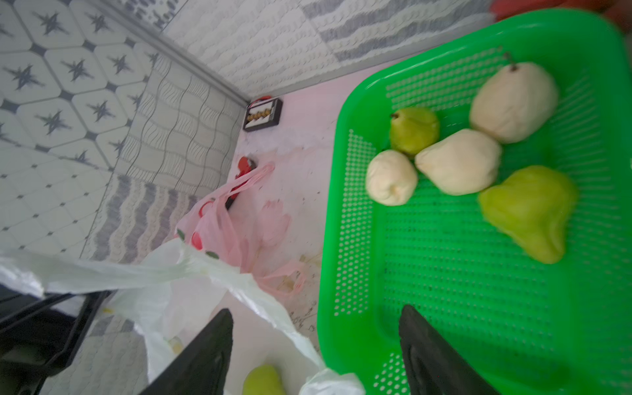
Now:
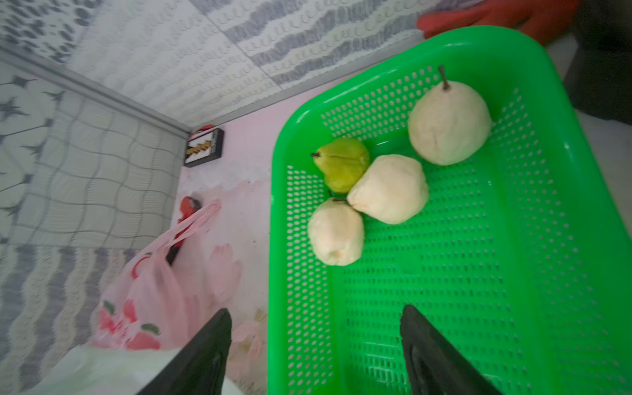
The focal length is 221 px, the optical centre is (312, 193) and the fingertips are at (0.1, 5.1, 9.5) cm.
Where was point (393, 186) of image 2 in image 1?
[464, 159]
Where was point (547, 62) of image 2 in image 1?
[620, 51]
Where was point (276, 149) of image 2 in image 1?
[341, 113]
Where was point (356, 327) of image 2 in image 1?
[393, 275]
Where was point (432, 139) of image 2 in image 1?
[497, 115]
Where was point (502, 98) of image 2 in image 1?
[569, 79]
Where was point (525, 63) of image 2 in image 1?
[598, 46]
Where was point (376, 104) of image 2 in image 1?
[440, 80]
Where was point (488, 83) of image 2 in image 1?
[559, 65]
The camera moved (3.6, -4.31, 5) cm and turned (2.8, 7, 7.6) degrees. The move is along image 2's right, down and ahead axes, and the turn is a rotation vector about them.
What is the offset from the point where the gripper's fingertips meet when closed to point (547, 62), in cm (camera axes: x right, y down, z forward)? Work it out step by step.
Same point in image 1: (620, 51)
Lens distortion: small, but non-square pixels can throw off triangulation
Depth: about 15.5 cm
Right of the camera: about 16.6 cm
Down from the camera: about -8.5 cm
Offset = (right, down, depth) - fingertips = (16.6, -8.5, 15.5) - (0.1, 5.1, 9.5) = (16.5, -13.6, 6.0) cm
Between the fingers? no
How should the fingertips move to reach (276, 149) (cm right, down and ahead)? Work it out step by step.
Same point in image 1: (341, 113)
Lens distortion: small
Corrected for the turn = (341, 113) rotated by (-2.8, -7, -7.6) degrees = (304, 124)
Shift in x = 304 - 276 = 28 px
Pixels from centre = 304 - 312 = -8 px
Depth = (focal length * move right - pixels from centre * move ahead) / shift = (221 * 3.6 - (-8) * 5) / 28 = (795.6 - (-40)) / 28 = 835.6 / 28 = 29.8 cm
Right of the camera: about -4.9 cm
Down from the camera: about -5.4 cm
Offset = (right, down, depth) - fingertips = (-4.9, -5.4, 29.8) - (0.1, 5.1, 9.5) = (-5.0, -10.5, 20.3) cm
Between the fingers? no
